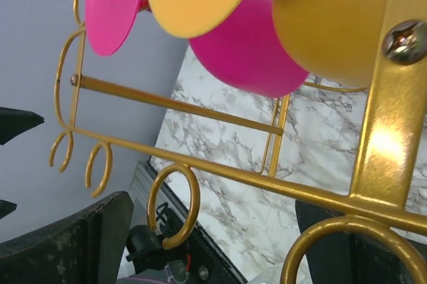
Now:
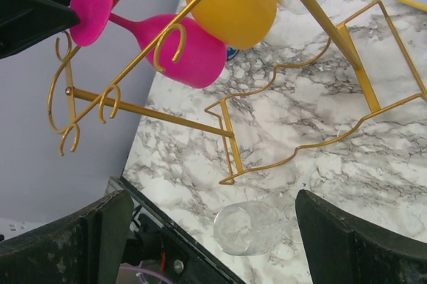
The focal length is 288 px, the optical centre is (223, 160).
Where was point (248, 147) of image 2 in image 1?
[287, 166]
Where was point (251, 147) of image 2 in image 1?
[290, 167]
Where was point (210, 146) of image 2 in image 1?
[243, 154]
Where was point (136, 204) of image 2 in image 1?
[163, 197]
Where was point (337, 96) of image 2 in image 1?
hidden
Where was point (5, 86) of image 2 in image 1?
[23, 77]
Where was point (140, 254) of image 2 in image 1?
[164, 258]
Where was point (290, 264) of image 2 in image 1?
out of view
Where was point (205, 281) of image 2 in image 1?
out of view
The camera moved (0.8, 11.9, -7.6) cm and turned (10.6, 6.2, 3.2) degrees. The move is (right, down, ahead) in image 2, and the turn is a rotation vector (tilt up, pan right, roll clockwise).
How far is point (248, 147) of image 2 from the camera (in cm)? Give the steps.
In image 1: (287, 166)
Lens distortion: small
Corrected for the turn = (287, 166) rotated by (-10.6, -6.2, -3.2) degrees = (258, 217)
Disparity in y = 217 - 147 = 70 px
Pixels from centre = 217 - 160 = 57 px
Depth = (focal length * move down - pixels from centre * move ahead) / disparity = (288 * 11.9 - 57 * (-7.6)) / 70 = (3427.2 - (-433.2)) / 70 = 3860.4 / 70 = 55.1 cm
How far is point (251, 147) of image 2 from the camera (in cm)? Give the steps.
In image 1: (290, 167)
Lens distortion: small
Corrected for the turn = (290, 167) rotated by (-10.6, -6.2, -3.2) degrees = (261, 218)
Disparity in y = 218 - 147 = 71 px
Pixels from centre = 218 - 160 = 58 px
Depth = (focal length * move down - pixels from centre * move ahead) / disparity = (288 * 11.9 - 58 * (-7.6)) / 71 = (3427.2 - (-440.8)) / 71 = 3868 / 71 = 54.5 cm
